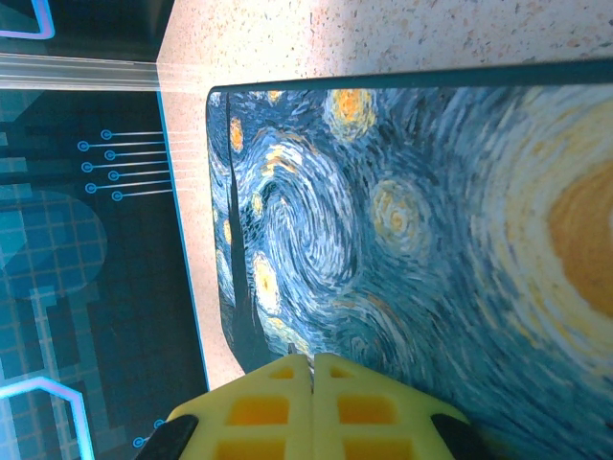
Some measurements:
sensor-to-point at (274, 225) distance (inches)	5.1
sensor-to-point at (230, 247) distance (inches)	6.8
sensor-to-point at (35, 219) distance (inches)	24.1
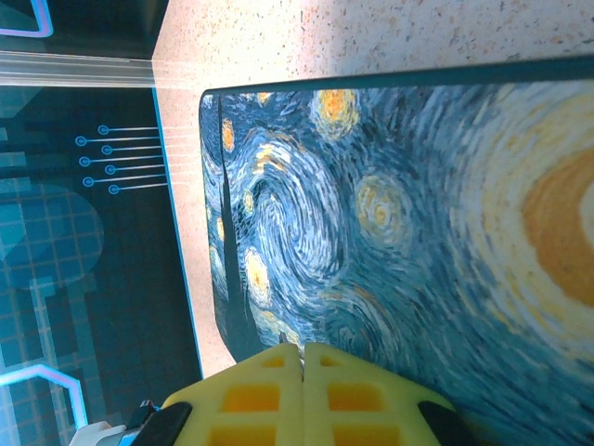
sensor-to-point at (323, 382) distance (inches)	2.8
sensor-to-point at (215, 386) distance (inches)	2.7
sensor-to-point at (390, 175) distance (inches)	3.0
